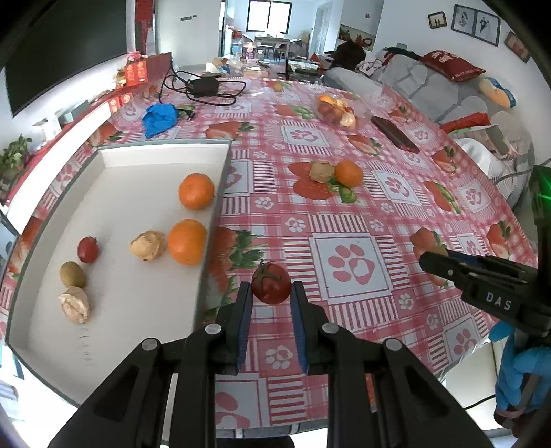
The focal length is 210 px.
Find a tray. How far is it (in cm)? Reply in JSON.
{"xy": [165, 153], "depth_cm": 23.8}
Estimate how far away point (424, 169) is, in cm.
33.6
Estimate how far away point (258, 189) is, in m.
0.233
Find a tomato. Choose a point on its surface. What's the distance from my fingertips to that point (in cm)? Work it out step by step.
Where the fingertips would meet: pixel (269, 290), depth ~ 13.1 cm
Tomato: pixel (271, 283), depth ~ 10.7 cm
Forward = object depth - fingertip depth = 10.7 - 13.1 = -2.4 cm
Right of the fingertips ~ 0.1 cm
Down from the fingertips ~ -1.0 cm
Distance = sqrt(forward**2 + right**2 + down**2) = sqrt((-2.4)**2 + 0.1**2 + (-1.0)**2) = 2.6 cm
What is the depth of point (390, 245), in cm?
20.5
